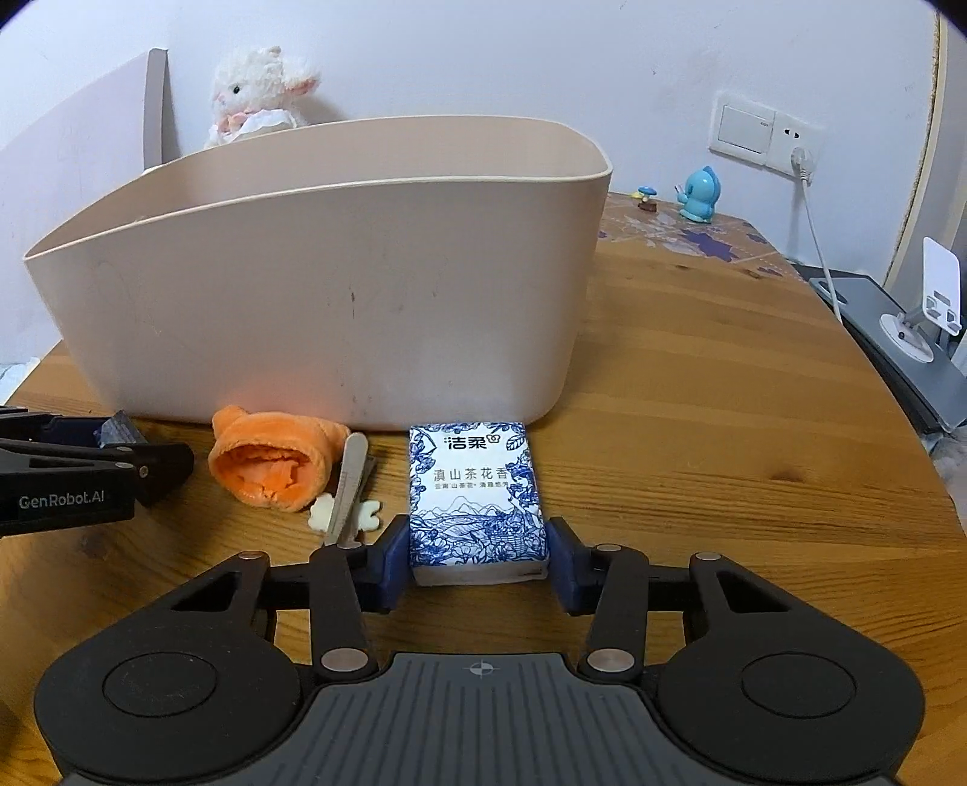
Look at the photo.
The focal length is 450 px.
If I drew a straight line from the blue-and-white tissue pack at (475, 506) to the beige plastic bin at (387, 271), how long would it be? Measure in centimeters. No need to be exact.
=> Just about 8 centimeters.
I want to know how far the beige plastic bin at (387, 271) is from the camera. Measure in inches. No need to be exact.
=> 5 inches.
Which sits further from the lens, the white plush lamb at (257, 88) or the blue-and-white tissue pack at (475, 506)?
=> The white plush lamb.
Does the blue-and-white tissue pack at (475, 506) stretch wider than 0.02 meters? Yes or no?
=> Yes
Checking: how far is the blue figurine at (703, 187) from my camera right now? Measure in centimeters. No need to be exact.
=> 44 centimeters or so.
